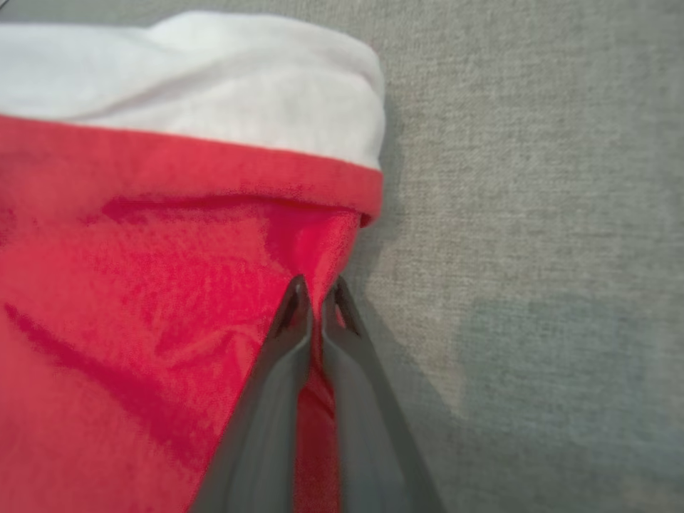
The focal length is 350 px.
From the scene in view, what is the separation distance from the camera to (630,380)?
8.5cm

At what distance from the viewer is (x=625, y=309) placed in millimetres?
87

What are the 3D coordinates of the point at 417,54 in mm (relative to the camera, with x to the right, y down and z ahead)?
(24, -65, 115)

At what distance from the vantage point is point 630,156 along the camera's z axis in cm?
9.3

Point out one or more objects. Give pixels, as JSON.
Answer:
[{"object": "red cloth", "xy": [313, 306]}]

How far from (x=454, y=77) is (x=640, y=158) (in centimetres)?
5.3

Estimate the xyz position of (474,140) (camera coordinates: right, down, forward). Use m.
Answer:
(0.038, -0.033, 0.104)

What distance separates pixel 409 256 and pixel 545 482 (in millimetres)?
63

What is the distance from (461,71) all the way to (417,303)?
0.071 metres

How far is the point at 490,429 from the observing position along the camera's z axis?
0.299ft

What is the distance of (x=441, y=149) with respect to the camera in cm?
10.7

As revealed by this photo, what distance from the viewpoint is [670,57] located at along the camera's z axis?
94 mm

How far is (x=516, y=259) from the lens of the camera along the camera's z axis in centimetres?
9.6

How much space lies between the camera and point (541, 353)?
0.091 metres

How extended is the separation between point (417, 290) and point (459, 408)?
3.2 centimetres
